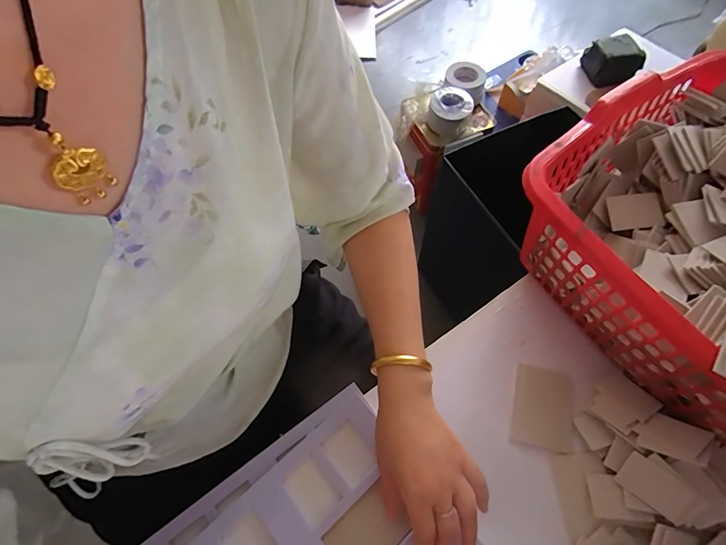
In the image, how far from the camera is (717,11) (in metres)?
1.874

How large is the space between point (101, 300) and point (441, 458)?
11.50 inches

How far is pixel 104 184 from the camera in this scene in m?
0.173

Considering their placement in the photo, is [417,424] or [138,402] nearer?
[138,402]

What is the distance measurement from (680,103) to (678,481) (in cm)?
41.9

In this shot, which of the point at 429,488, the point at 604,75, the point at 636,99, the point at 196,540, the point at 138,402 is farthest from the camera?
the point at 604,75

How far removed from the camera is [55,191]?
0.163 metres

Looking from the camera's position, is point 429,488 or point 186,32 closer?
point 186,32

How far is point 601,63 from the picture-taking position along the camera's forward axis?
112.5 centimetres

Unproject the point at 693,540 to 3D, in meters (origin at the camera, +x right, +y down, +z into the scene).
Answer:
(0.307, 0.249, 0.352)

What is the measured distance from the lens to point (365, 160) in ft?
1.106

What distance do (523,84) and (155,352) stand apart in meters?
1.610

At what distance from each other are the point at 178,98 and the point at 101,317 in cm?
11.7

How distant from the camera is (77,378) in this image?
0.638 ft

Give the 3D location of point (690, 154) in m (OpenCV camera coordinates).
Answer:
(0.367, -0.132, 0.423)

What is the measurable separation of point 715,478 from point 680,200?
28.4cm

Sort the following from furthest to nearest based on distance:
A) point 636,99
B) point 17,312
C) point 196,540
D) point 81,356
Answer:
1. point 636,99
2. point 196,540
3. point 81,356
4. point 17,312

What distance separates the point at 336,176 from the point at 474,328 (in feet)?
0.908

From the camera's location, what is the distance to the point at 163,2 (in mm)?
171

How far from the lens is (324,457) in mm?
400

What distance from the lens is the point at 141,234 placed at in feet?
0.646

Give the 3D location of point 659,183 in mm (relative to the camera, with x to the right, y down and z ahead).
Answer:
(344, -103, 438)
